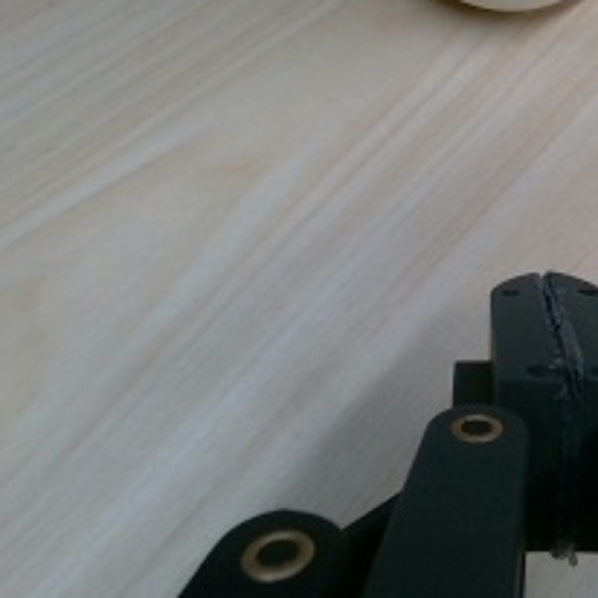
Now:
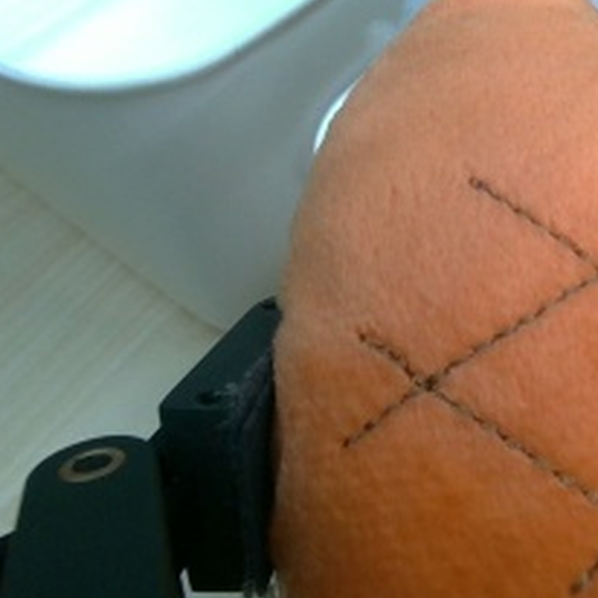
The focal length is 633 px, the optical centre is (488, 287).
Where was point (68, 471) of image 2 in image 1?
on the gripper
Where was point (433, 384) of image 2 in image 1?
moved
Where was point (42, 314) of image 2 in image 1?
out of view
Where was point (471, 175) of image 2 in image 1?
out of view
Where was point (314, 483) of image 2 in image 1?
moved
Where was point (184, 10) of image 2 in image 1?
out of view
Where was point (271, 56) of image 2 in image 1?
out of view
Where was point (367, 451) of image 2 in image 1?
moved
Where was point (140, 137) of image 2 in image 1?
out of view
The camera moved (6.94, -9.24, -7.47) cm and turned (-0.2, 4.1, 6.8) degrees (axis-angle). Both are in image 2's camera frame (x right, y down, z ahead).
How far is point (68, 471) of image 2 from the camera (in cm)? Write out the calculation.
In image 1: it moves with the camera, so can't triangulate
Depth ~ 6.4 cm
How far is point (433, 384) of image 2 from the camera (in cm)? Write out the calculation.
In image 1: it moved, so can't triangulate
Depth ~ 6.2 cm
